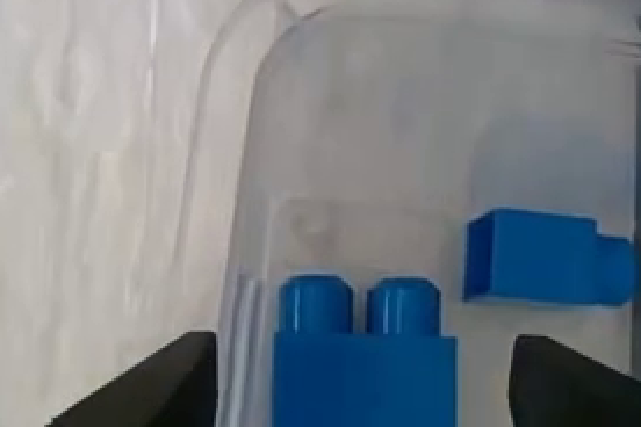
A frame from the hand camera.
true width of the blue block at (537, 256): 0.031 m
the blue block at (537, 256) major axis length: 0.058 m
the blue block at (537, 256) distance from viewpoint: 0.259 m
